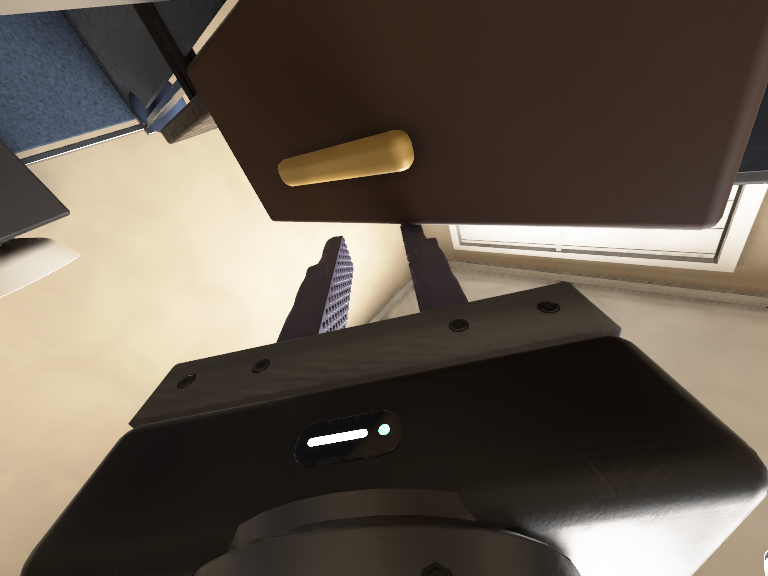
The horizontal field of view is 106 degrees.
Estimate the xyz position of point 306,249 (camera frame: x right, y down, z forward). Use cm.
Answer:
(-61.3, -30.5, 229.6)

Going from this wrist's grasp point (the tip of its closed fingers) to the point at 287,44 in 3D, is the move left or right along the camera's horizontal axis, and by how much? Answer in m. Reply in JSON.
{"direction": "left", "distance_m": 0.041}

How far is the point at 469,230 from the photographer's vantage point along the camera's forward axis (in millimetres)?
2895

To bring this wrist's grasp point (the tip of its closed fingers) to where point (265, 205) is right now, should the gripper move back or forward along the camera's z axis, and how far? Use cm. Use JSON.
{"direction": "forward", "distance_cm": 7.6}

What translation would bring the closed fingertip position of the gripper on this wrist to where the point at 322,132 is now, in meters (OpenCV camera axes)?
(-0.029, -0.059, -0.024)

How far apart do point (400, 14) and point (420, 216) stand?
0.258 feet

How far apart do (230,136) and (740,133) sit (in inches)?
10.57

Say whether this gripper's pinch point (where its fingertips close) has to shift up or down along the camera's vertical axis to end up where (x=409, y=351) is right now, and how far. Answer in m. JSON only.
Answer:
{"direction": "down", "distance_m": 0.041}

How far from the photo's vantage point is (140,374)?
1651 millimetres

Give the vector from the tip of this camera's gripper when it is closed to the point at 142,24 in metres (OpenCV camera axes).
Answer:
(-0.707, -0.751, 0.672)

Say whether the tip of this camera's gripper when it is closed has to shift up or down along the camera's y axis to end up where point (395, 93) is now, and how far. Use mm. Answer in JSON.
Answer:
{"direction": "up", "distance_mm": 54}

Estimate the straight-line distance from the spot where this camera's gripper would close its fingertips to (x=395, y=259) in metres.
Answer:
2.928

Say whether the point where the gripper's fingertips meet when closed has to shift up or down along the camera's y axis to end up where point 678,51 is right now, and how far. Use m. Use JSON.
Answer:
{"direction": "up", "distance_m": 0.030}

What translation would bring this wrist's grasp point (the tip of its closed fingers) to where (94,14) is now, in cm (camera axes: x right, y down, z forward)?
(-99.4, -91.7, 81.8)

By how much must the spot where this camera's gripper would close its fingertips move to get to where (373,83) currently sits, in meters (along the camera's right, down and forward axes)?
(0.001, -0.060, -0.060)

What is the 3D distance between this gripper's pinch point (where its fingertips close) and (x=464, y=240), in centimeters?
297.2

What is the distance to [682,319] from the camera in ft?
6.466

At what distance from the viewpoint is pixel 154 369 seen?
1696 mm

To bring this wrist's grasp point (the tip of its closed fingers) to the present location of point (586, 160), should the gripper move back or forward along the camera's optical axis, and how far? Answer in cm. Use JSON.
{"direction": "back", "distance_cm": 9.0}

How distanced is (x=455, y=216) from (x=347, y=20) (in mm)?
90
